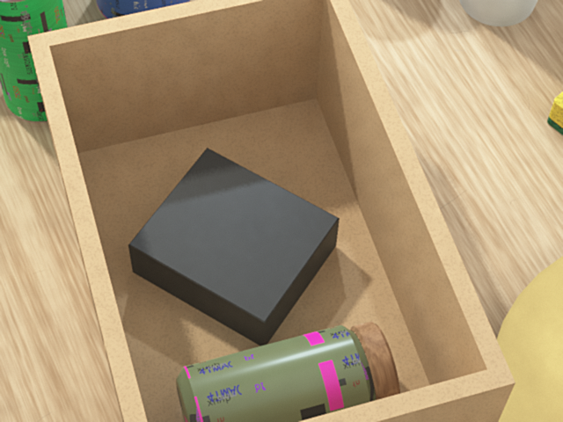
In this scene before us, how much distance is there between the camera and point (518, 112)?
2.902 feet

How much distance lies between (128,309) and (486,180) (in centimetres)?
26.2

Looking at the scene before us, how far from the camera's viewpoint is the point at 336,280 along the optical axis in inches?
31.70

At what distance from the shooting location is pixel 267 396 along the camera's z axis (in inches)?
27.46

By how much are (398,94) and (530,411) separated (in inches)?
10.23

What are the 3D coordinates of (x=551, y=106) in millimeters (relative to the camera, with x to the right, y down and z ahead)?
(195, -75, 888)

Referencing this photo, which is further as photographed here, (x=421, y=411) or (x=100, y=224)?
(x=100, y=224)

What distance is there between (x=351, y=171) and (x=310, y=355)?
0.552ft

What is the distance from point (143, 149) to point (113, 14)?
4.53 inches

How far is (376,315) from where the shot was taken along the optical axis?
0.792 meters

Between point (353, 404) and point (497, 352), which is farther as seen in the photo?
point (353, 404)

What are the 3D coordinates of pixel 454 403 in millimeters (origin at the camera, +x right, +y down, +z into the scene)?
(90, 101, 641)

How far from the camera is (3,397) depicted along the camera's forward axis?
2.492ft

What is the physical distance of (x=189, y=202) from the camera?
0.791m

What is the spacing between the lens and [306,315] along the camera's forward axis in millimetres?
791

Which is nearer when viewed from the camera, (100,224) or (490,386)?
(490,386)

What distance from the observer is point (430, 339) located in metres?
0.740
